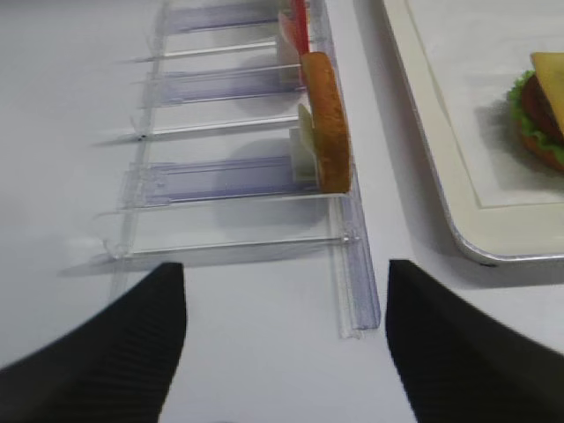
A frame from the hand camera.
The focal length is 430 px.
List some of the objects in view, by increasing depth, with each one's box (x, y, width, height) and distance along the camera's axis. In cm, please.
orange bread slice: [301, 52, 50, 141], 25.5 cm
beige tray: [383, 0, 181, 263], 29.3 cm
hamburger: [508, 53, 56, 119], 32.2 cm
orange bread slice: [518, 124, 46, 48], 32.3 cm
red plastic slice: [291, 0, 18, 56], 35.8 cm

